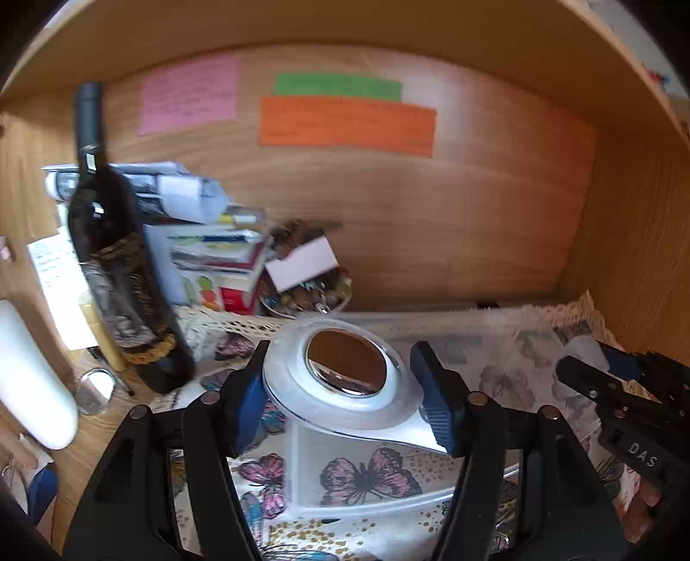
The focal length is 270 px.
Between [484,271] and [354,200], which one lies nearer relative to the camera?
[354,200]

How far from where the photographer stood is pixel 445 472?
163mm

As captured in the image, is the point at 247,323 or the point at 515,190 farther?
the point at 515,190

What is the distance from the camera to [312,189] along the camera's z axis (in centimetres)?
30.6

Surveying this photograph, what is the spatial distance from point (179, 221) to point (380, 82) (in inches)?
10.22

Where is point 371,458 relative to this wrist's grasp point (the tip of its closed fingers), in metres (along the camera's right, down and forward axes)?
(0.021, 0.110, 0.047)

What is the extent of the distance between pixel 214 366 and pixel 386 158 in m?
0.300

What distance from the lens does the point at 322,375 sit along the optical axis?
0.282 feet

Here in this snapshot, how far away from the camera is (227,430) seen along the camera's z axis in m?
0.062

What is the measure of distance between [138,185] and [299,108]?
0.189m

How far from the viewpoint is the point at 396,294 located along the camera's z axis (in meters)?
0.386

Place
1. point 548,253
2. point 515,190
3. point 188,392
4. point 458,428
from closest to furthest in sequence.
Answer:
1. point 458,428
2. point 188,392
3. point 515,190
4. point 548,253

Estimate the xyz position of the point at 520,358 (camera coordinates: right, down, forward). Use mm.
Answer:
(222, 101, 272)

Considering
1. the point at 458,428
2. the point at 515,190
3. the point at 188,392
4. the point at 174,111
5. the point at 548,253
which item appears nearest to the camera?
the point at 458,428

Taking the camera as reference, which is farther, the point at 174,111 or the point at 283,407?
the point at 174,111

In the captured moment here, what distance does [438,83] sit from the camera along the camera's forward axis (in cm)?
23.5

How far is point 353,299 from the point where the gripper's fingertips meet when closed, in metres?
0.253

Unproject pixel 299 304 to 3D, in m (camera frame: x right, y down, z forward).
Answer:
(-0.049, 0.027, 0.279)

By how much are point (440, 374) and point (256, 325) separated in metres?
0.216

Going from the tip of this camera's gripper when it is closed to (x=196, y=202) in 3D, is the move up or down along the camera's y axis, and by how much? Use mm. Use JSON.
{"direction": "up", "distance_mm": 97}

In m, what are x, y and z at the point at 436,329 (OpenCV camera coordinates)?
(0.114, 0.064, 0.314)

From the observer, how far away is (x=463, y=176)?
0.300 m

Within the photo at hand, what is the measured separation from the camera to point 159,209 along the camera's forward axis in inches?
7.39

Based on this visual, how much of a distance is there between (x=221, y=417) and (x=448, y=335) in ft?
0.963

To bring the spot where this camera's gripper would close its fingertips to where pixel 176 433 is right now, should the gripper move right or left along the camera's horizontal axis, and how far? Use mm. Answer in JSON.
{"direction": "left", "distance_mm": 52}

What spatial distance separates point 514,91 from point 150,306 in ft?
1.550

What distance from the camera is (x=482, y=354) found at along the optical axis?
281 millimetres
